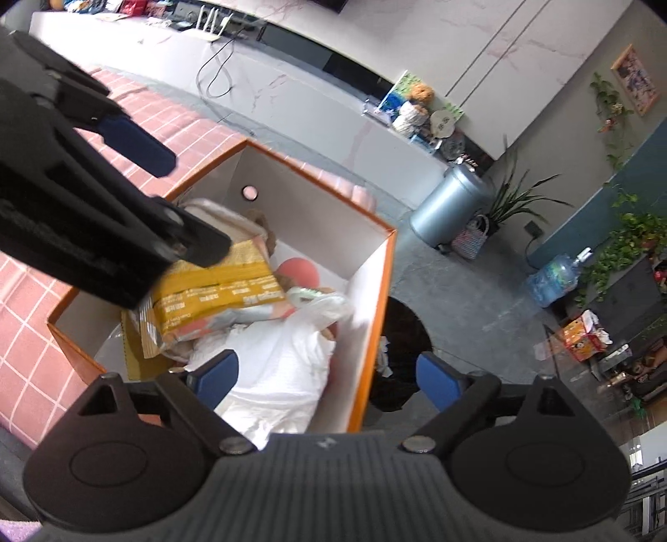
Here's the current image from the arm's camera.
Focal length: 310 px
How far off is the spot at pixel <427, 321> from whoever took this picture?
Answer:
approximately 119.4 cm
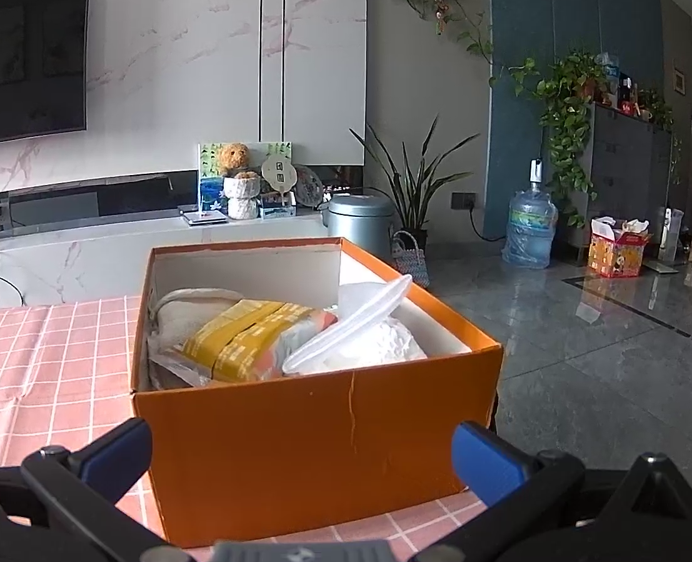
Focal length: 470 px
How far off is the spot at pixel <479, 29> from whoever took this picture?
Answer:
approximately 215.7 cm
